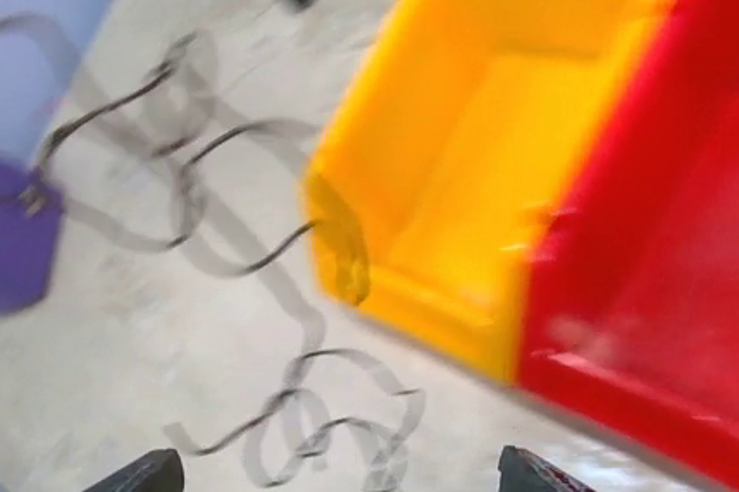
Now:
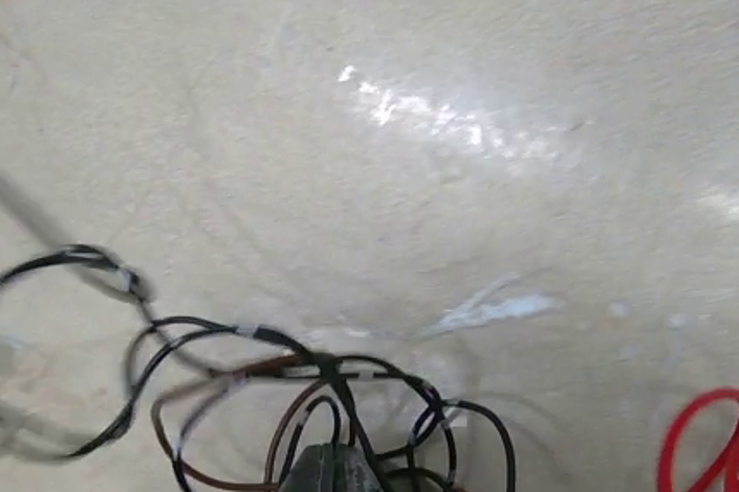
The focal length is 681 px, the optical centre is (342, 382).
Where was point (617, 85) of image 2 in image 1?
[433, 489]
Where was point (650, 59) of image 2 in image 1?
[444, 483]
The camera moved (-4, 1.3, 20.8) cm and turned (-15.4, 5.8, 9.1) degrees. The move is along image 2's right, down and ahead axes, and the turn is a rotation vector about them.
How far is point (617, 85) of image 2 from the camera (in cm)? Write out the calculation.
In image 1: (433, 489)
Lens distortion: small
With the camera's turn undone = (433, 489) rotated by (15.4, -5.8, -9.1) degrees = (364, 295)
Disparity in x = 364 − 617 = -253 px
Pixels from centre = 364 − 342 = 22 px
Depth = (focal length × move right − pixels from centre × move ahead) ÷ disparity = (681 × (-4) − 22 × 20.8) ÷ (-253) = (-2724 − 457.6) ÷ (-253) = -3181.6 ÷ (-253) = 12.6 cm
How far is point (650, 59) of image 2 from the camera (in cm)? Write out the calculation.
In image 1: (444, 483)
Lens distortion: small
With the camera's turn undone = (444, 483) rotated by (15.4, -5.8, -9.1) degrees = (374, 288)
Disparity in x = 374 − 650 = -276 px
Pixels from centre = 374 − 342 = 32 px
Depth = (focal length × move right − pixels from centre × move ahead) ÷ disparity = (681 × (-4) − 32 × 20.8) ÷ (-276) = (-2724 − 665.6) ÷ (-276) = -3389.6 ÷ (-276) = 12.3 cm
